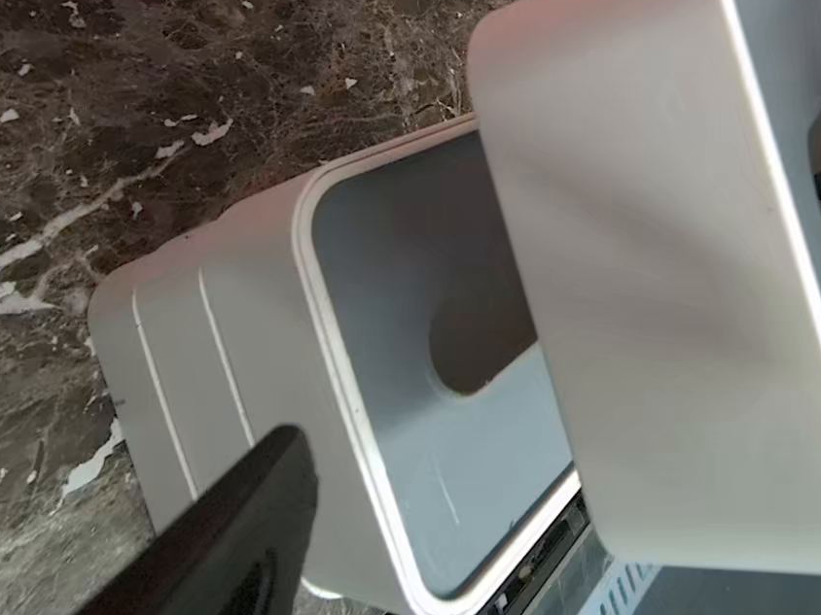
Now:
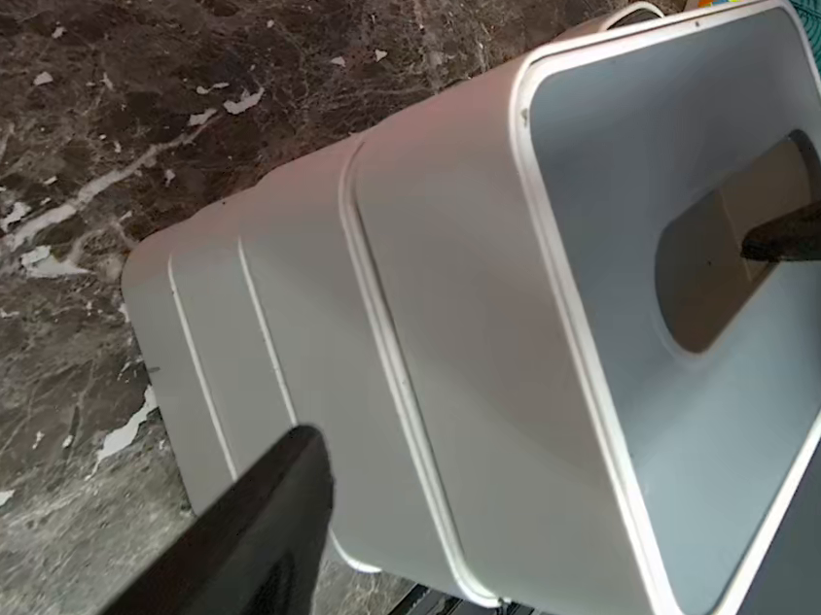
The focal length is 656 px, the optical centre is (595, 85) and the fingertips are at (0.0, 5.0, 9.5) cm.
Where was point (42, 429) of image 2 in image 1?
[6, 466]
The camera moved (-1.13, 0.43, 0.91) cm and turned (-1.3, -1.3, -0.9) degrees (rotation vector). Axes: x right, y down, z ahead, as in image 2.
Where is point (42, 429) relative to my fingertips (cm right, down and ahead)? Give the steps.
In image 1: (6, 466)
Lens distortion: small
Corrected for the turn = (6, 466) rotated by (1.3, 1.3, 0.9) degrees = (34, 430)
Parallax in x = 34 - 42 = -8 px, too small to triangulate
Estimated depth ≈ 24.0 cm
Right of the camera ≈ -20.3 cm
Down from the camera ≈ 11.9 cm
Offset = (right, down, depth) - fingertips = (-20.3, 11.9, 24.0) - (0.0, 5.0, 9.5) = (-20.3, 6.9, 14.5) cm
Between the fingers? no
